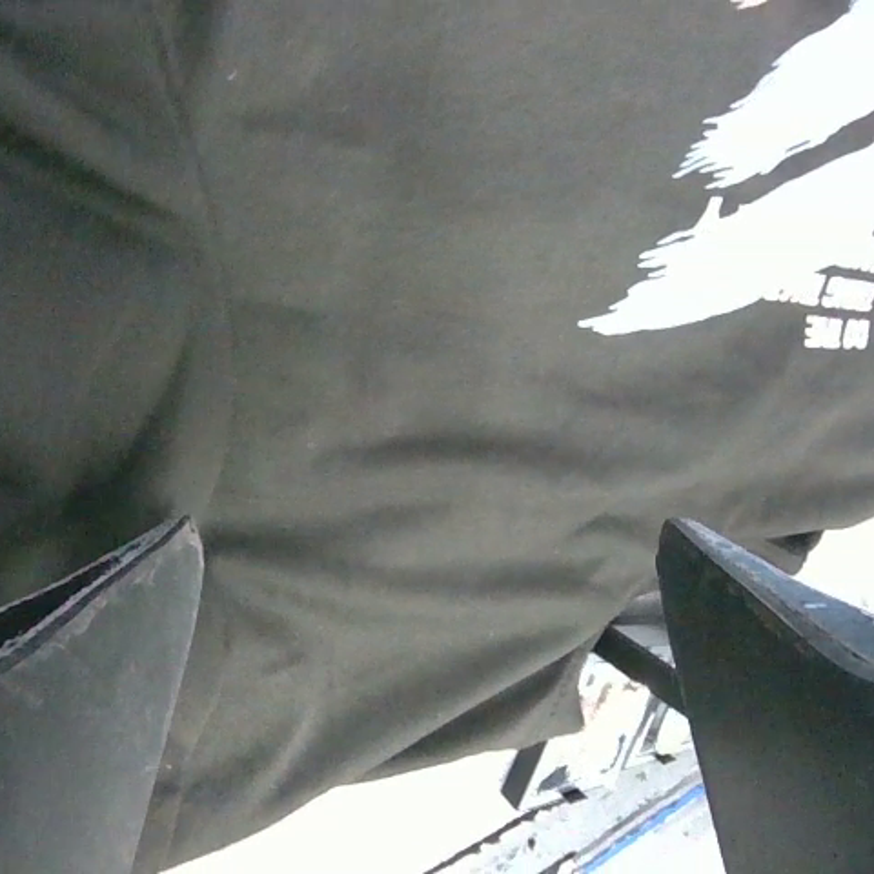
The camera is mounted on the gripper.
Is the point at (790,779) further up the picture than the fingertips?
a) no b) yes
a
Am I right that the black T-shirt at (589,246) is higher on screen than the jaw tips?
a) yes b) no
a
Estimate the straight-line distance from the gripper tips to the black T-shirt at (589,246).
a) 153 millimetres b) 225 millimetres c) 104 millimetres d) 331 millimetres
c
